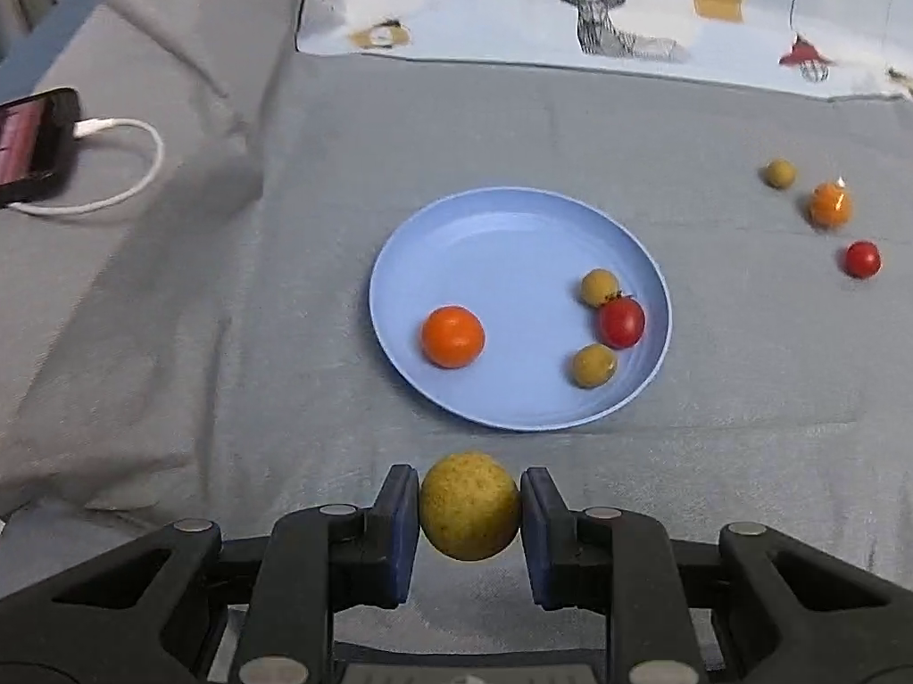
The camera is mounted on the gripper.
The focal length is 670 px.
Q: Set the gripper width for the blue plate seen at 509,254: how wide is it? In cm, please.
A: Probably around 19.5 centimetres.
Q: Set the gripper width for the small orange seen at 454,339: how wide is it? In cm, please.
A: Probably around 3.8 centimetres.
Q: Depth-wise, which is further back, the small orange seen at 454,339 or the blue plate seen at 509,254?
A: The blue plate is deeper.
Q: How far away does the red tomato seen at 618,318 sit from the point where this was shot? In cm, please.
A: Somewhere near 41.8 centimetres.
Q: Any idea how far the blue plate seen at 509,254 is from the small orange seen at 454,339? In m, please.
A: roughly 0.096 metres
